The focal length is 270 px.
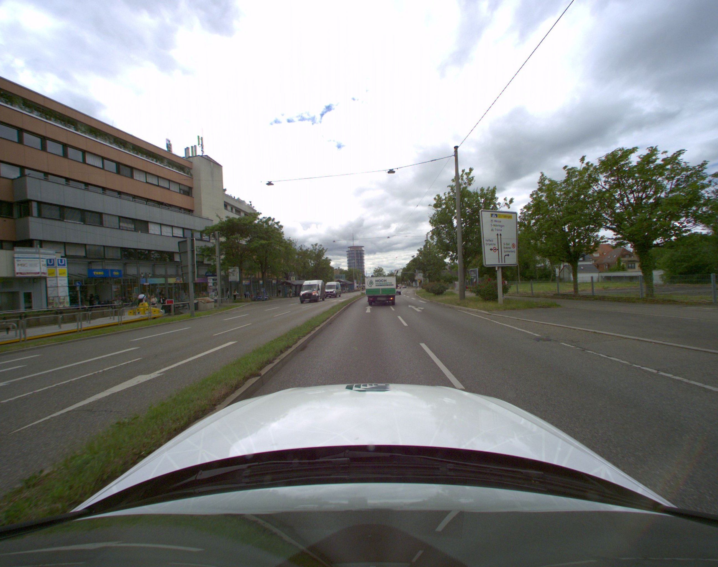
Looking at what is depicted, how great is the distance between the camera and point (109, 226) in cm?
3219

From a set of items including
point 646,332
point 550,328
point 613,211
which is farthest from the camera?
point 613,211

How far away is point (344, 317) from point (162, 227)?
38.7 metres

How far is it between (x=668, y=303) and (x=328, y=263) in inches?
2623

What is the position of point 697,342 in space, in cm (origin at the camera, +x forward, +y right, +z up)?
(573, 711, -127)

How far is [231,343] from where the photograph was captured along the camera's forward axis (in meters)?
7.83

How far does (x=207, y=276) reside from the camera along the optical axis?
114 ft

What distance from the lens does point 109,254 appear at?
32059 millimetres

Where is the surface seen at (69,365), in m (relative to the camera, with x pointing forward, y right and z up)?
(6.35, -6.96, -1.96)

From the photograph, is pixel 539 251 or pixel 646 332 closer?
pixel 646 332

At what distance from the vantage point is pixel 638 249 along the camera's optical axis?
13590 mm

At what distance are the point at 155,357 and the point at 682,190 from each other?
66.0ft

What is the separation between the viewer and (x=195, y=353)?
6.66 metres

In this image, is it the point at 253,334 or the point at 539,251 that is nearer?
the point at 253,334

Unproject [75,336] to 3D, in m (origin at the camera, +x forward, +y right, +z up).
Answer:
(11.26, -12.09, -2.26)

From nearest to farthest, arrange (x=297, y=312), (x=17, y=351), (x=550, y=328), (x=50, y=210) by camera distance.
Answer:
1. (x=550, y=328)
2. (x=17, y=351)
3. (x=297, y=312)
4. (x=50, y=210)

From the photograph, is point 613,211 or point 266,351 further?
point 613,211

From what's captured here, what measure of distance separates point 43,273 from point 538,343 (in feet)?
117

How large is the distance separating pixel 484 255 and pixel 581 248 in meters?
6.06

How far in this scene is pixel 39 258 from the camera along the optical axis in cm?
2263

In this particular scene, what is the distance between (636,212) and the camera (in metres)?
13.9

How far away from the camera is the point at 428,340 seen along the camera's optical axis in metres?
7.13

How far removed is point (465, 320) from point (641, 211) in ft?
36.2
